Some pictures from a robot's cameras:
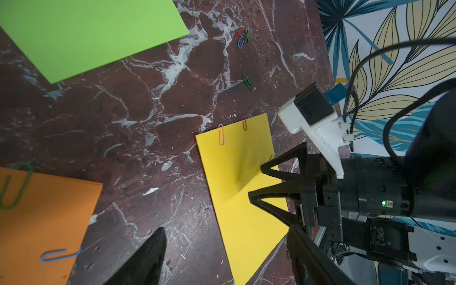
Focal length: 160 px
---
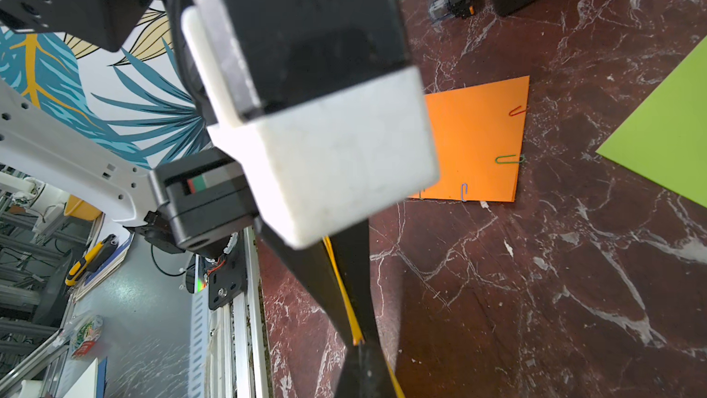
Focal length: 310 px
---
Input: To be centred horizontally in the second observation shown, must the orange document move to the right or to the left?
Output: Left.
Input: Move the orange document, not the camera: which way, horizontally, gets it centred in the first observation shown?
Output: Right.
